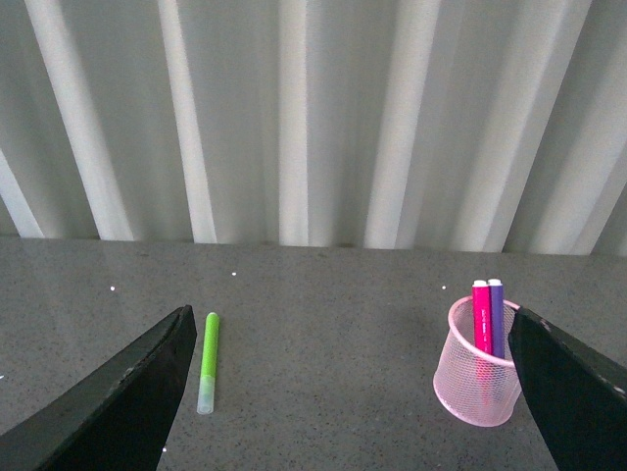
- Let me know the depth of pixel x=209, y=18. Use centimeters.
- 48.2 centimeters
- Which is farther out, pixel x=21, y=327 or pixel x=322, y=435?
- Pixel x=21, y=327
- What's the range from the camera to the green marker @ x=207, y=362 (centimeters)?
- 42.6 centimeters
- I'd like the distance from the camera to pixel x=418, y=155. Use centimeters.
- 57.7 centimeters
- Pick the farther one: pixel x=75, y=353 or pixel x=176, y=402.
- Pixel x=75, y=353
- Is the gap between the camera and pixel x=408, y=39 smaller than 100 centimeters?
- Yes
